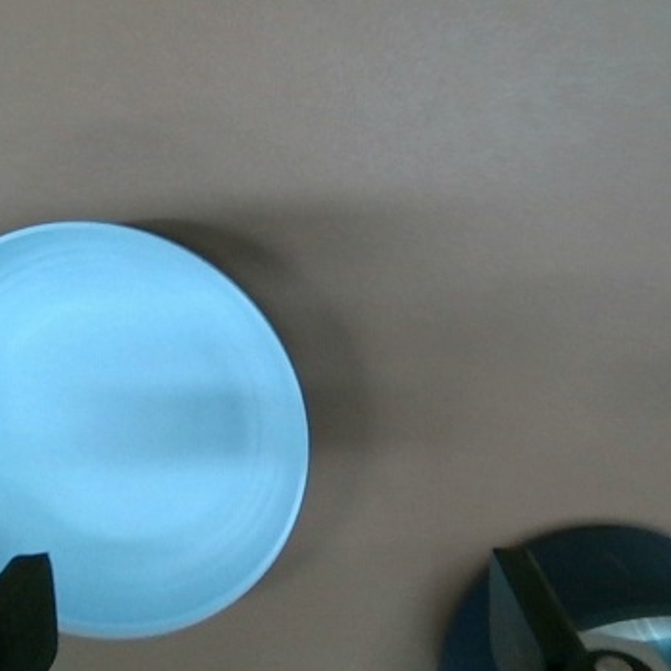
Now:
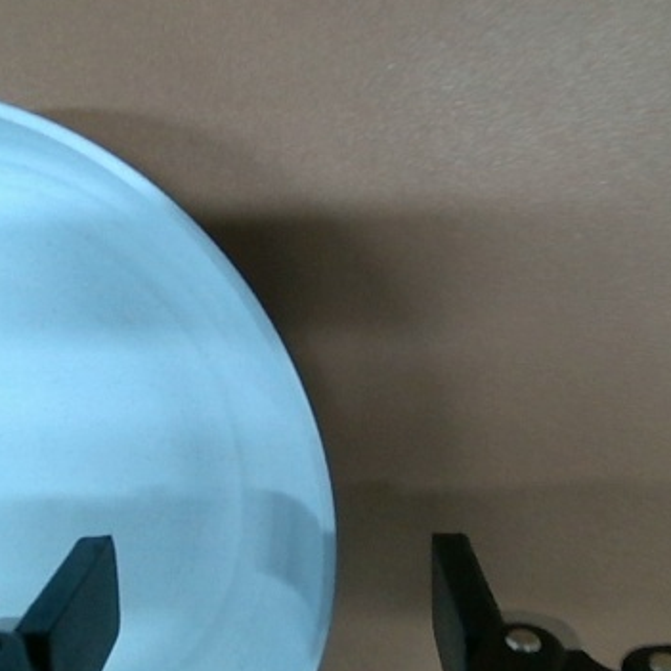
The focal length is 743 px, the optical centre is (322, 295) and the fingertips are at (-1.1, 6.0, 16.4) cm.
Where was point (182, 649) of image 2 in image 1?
[228, 498]
